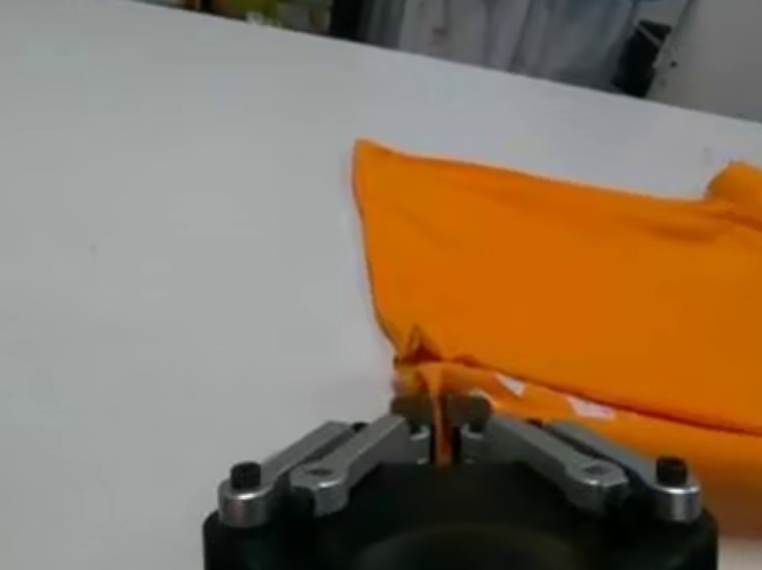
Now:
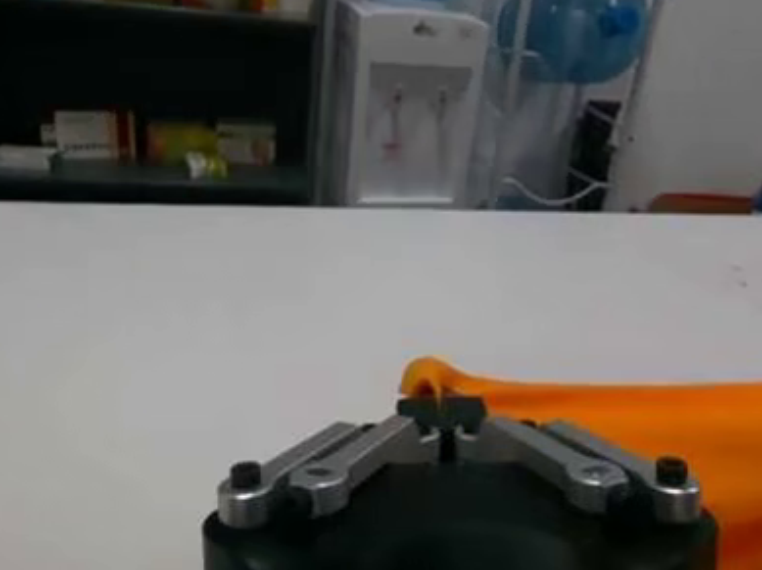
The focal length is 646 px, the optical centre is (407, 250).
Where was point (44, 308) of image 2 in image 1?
[140, 70]
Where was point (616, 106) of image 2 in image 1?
[665, 30]
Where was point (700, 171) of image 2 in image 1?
[740, 111]
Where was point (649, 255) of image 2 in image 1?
[632, 128]
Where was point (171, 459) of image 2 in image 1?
[229, 168]
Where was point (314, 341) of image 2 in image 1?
[340, 127]
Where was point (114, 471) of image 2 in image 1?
[190, 166]
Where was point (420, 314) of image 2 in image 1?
[426, 127]
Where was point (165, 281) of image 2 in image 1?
[231, 70]
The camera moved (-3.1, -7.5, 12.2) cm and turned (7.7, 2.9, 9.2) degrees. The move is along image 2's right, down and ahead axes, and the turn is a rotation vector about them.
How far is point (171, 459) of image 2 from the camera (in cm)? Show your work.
Same point in image 1: (229, 168)
Lens distortion: small
With the camera's turn undone = (229, 168) rotated by (-7.7, -2.9, -9.2) degrees = (190, 287)
Disparity in y = 287 - 459 = -172 px
Pixels from centre = 287 - 250 = 37 px
Depth = (focal length · move down - pixels from centre · move ahead) / disparity = (646 · (-7.5) - 37 · 12.2) / (-172) = (-4845 - 451.4) / (-172) = -5296.4 / (-172) = 30.8 cm
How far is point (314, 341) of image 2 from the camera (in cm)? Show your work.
Same point in image 1: (340, 127)
Lens distortion: small
With the camera's turn undone = (340, 127) rotated by (-7.7, -2.9, -9.2) degrees = (296, 229)
Disparity in y = 229 - 341 = -112 px
Pixels from centre = 229 - 250 = -21 px
Depth = (focal length · move down - pixels from centre · move ahead) / disparity = (646 · (-7.5) - (-21) · 12.2) / (-112) = (-4845 - (-256.2)) / (-112) = -4588.8 / (-112) = 41.0 cm
